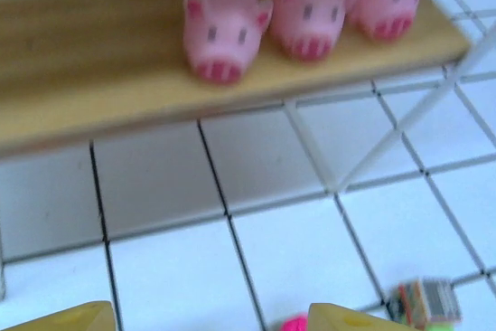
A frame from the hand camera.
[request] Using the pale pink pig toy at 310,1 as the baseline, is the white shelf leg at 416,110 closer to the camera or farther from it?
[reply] farther
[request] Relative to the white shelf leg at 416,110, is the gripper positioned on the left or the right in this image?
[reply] left
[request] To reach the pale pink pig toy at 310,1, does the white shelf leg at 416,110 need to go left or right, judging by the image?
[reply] left
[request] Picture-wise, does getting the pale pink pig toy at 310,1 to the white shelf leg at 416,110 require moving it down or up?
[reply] down
